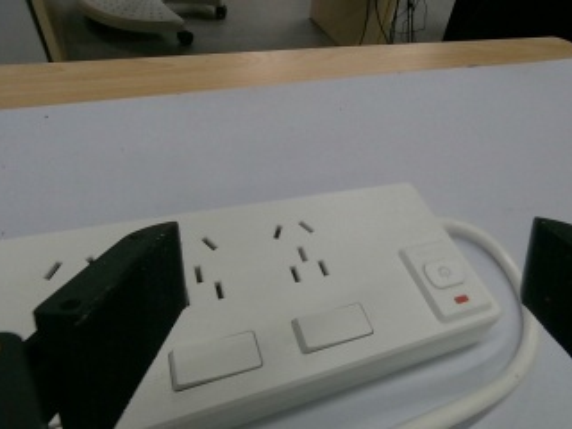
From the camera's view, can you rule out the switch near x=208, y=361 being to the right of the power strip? yes
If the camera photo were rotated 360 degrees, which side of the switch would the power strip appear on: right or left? right
